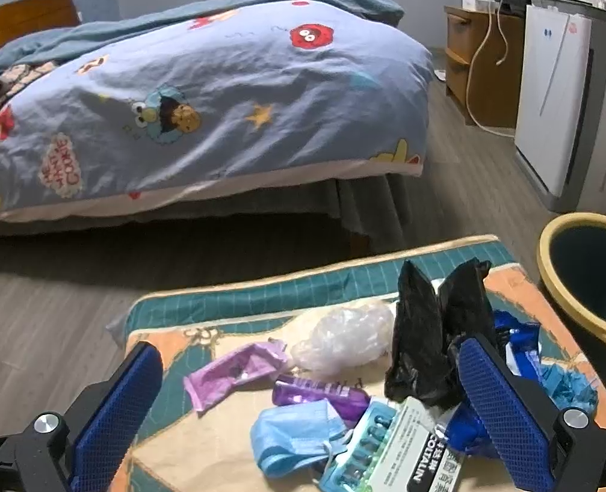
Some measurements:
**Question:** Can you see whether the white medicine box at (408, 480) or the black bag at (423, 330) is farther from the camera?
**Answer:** My answer is the black bag.

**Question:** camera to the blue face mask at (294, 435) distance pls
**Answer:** 11.3 in or so.

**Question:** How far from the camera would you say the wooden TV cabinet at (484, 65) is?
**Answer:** Depth: 48.1 in.

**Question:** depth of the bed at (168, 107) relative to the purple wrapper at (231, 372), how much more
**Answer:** Roughly 11.0 in.

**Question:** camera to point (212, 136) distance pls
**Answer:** Its depth is about 25.2 in.

